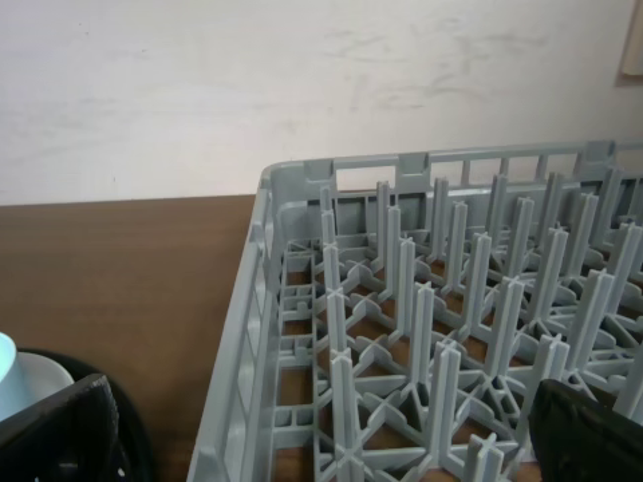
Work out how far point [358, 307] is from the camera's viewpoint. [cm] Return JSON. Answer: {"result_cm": 35.6}
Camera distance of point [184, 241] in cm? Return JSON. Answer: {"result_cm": 52.7}
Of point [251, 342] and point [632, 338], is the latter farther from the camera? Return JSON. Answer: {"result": true}
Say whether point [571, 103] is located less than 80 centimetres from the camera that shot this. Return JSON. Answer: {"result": true}
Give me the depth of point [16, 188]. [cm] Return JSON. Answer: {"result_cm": 65.1}
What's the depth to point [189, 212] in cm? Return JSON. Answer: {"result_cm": 59.9}
